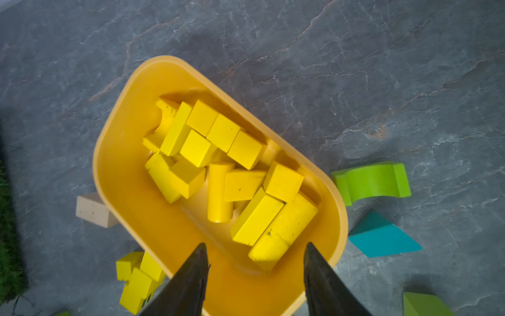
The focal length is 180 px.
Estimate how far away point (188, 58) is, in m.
0.235
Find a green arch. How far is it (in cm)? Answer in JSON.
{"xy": [371, 182], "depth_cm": 17.5}
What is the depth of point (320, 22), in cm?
19.6
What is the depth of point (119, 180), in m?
0.208
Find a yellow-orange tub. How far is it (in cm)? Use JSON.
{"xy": [109, 137], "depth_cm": 19.3}
